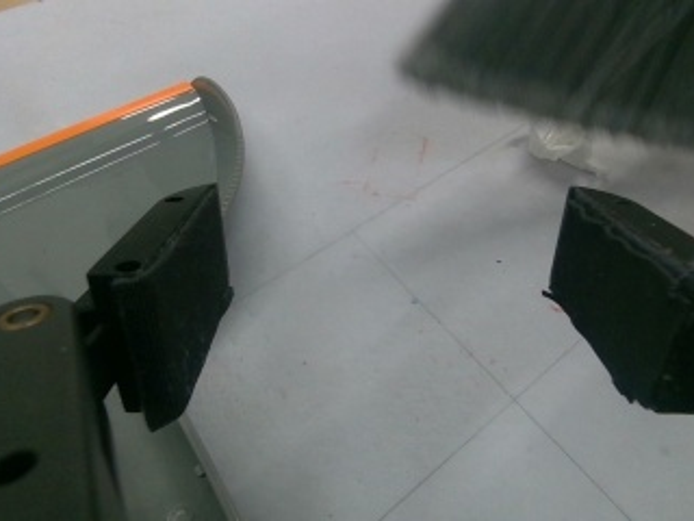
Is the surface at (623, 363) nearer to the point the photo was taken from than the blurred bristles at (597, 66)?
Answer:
yes
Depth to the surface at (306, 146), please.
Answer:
The camera is 236 mm from the surface at (306, 146).
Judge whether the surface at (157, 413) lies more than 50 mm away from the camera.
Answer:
yes
